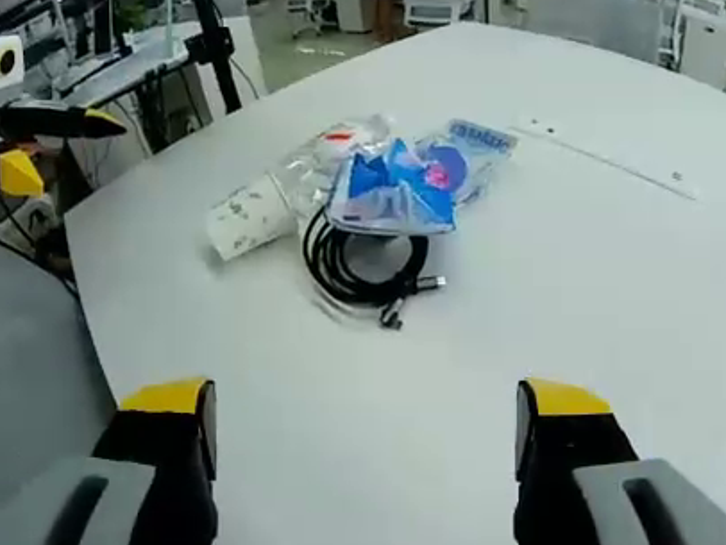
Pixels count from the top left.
From where the picture was taken, the point at x=548, y=397 is about 96 millimetres away.
From where the picture was taken, the point at x=133, y=61 is about 573 millimetres away.
From where the picture was taken, the point at x=365, y=27 is about 3579 millimetres away.
From where the picture was taken, the point at x=92, y=383 is about 294 millimetres away.
From where the picture was taken, the point at x=642, y=236 is about 308 millimetres away.
From where the picture was taken, the point at x=253, y=249 is about 372 millimetres away.
